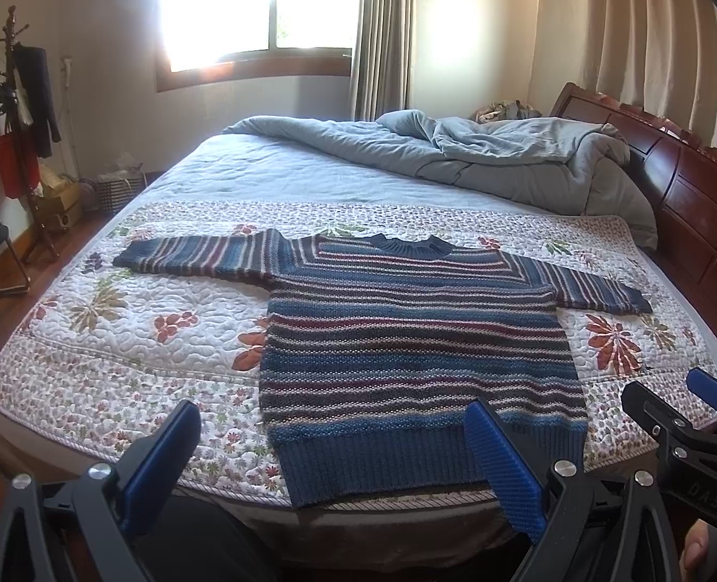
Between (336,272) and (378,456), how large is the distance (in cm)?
35.1

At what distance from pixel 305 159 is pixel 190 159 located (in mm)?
511

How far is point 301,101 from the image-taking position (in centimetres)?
193.3

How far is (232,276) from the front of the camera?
1.828 feet

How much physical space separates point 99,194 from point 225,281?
218.4 centimetres

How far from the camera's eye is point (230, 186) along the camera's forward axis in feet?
3.282

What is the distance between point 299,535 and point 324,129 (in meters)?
1.436

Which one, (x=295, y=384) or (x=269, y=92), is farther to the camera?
(x=269, y=92)

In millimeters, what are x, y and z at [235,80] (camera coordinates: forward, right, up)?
(1776, -809, 1473)

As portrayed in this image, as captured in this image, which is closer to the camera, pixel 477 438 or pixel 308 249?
pixel 477 438

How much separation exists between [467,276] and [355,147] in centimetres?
86.2

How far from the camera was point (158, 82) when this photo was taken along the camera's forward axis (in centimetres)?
165.8

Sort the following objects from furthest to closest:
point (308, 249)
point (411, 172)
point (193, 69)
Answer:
point (193, 69), point (411, 172), point (308, 249)

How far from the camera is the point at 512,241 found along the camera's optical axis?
0.797 meters

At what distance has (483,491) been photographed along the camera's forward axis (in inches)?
12.44

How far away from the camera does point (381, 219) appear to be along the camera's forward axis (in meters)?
0.858

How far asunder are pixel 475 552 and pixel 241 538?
0.409 metres

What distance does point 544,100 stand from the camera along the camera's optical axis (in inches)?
66.66

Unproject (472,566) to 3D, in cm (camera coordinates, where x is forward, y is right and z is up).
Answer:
(42.8, 23.5, -52.2)

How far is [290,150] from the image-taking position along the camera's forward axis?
1.343 metres

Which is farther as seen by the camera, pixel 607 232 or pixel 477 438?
pixel 607 232

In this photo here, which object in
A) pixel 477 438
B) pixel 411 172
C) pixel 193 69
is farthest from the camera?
pixel 193 69

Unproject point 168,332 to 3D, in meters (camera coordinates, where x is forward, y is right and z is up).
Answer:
(0.441, -0.295, -0.063)
